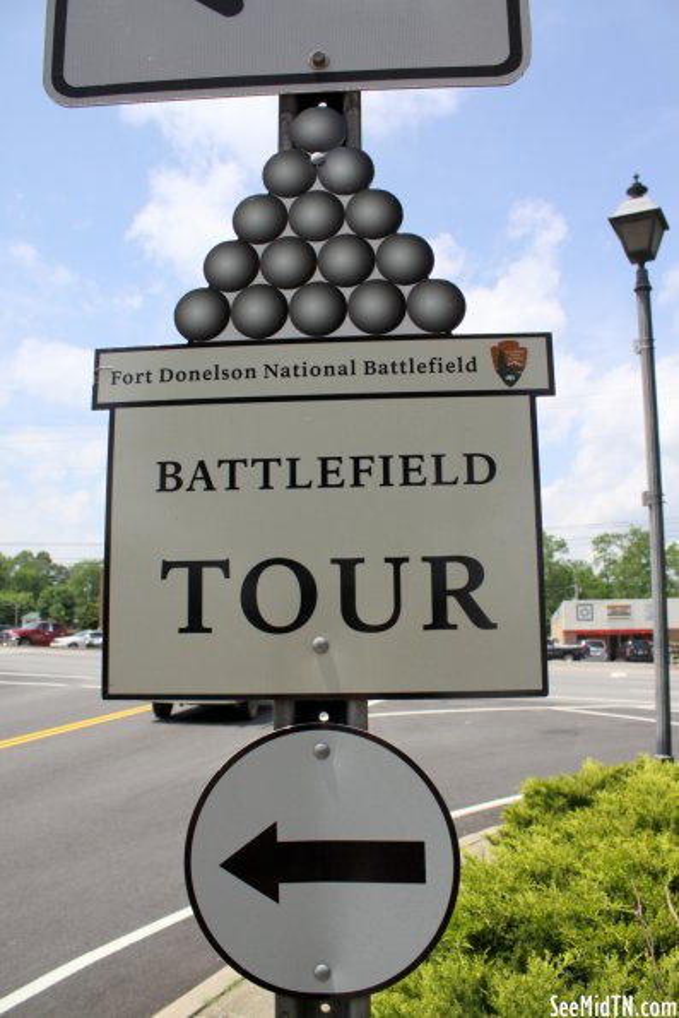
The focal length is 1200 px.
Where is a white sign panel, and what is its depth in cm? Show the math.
Location: (324, 368)
Edge pixels: (94, 375), (549, 361)
Span in the image = sqrt((549 - 94)^2 + (375 - 361)^2) = 455 px
True span: about 55.8 cm
Depth = focal length * true span / span in the image = 1200 * 55.8 / 455 = 147.2 cm
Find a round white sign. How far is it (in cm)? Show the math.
Location: (322, 861)
Edge pixels: (219, 772), (425, 953)
Span in the image = sqrt((425 - 219)^2 + (953 - 772)^2) = 274 px
True span: about 30.8 cm
Depth = focal length * true span / span in the image = 1200 * 30.8 / 274 = 134.9 cm
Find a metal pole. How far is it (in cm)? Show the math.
Location: (322, 709)
Edge pixels: (315, 1017), (322, 100)
Span in the image = sqrt((322 - 315)^2 + (1017 - 100)^2) = 917 px
True span: about 106.4 cm
Depth = focal length * true span / span in the image = 1200 * 106.4 / 917 = 139.2 cm
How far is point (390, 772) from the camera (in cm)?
135.9
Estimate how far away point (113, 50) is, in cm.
154.9
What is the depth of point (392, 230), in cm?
167.9
